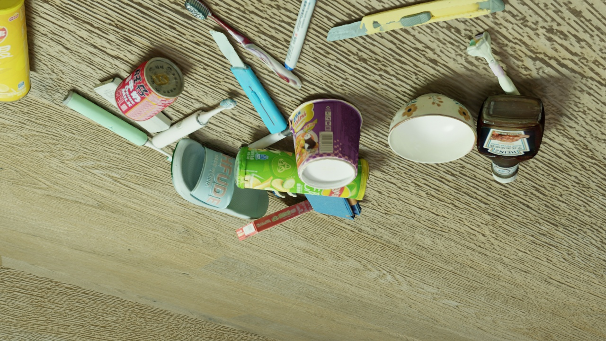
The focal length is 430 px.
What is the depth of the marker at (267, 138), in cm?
72.7
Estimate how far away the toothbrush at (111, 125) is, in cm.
77.6
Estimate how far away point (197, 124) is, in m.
0.704
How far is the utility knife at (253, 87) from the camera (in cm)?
61.9
